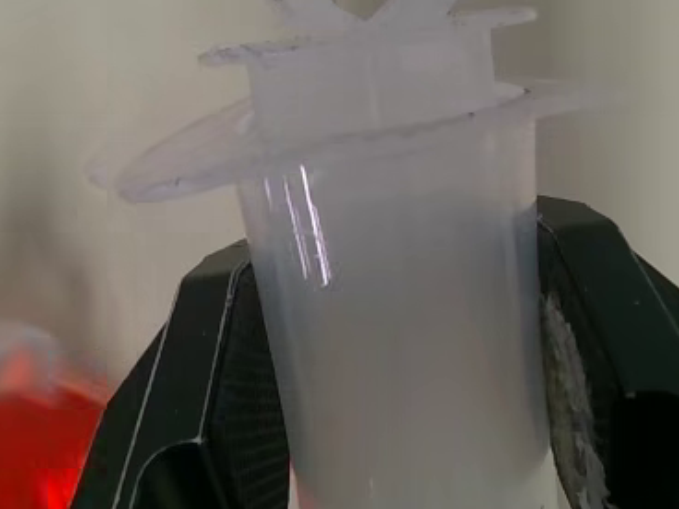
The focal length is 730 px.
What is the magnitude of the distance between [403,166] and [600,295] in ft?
0.07

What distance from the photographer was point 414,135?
0.07 meters

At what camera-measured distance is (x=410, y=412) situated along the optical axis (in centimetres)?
8.2

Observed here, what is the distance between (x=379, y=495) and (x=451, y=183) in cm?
3.7

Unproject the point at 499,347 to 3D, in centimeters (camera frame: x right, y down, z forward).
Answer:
(1.7, 1.0, 8.1)

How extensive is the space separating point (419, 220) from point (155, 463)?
0.03 m

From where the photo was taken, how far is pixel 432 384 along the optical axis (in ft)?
0.26

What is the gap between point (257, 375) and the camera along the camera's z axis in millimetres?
77

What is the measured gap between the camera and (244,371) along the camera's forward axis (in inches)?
2.86

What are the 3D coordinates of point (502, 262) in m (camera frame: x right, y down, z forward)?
(0.017, 0.001, 0.078)

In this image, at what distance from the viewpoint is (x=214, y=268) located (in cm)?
8.2

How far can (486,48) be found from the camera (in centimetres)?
7.4

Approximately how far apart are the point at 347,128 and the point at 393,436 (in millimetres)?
35

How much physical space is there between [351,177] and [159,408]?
0.093 ft

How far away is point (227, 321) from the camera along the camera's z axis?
2.90 inches

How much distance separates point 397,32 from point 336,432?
44 millimetres

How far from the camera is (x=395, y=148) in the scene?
0.07 metres

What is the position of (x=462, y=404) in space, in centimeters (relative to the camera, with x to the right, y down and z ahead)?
(1.4, 1.7, 8.2)
